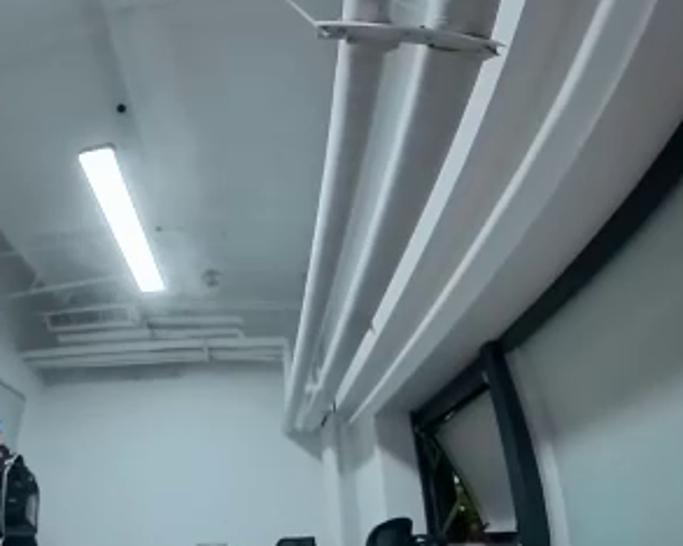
Taking depth into account, what's the distance between point (145,346) and point (248,369) in cm?
108 cm

Say whether point (182,444) sits closer to the lens than point (201,159) does. Yes or no?
no

How far is point (467,509) away from point (271,521) in cm?
167 cm

